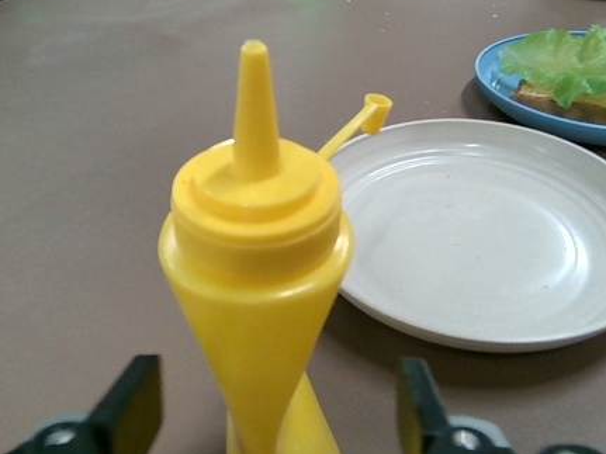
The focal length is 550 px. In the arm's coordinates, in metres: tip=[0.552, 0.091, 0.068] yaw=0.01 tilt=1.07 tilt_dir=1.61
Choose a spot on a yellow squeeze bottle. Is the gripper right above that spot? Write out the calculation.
Yellow squeeze bottle: pixel (260, 264)
Going straight down, the gripper lands at: (282, 380)
Error right in the image ≈ 0.003 m
Error up in the image ≈ -0.017 m (as if seen from straight overhead; perspective puts the point's pixel above the landing spot)
Image right, in the arm's axes = (cos(yaw), sin(yaw)) = (cos(0.01), sin(0.01)) = (1.000, 0.010)
Image up, in the arm's axes = (-sin(yaw), cos(yaw)) = (-0.010, 1.000)
Move = error right × image right + error up × image up = 0.003 × (1.000, 0.010) + (-0.017) × (-0.010, 1.000) = (0.003, -0.017) m
Goal = tip + move = (0.552, 0.091) + (0.003, -0.017) = (0.555, 0.074) m
Distance to move = √(0.003² + (-0.017)²) = 0.017 m
Lined up (within 0.02 m)? 0.017 < 0.02, so yes
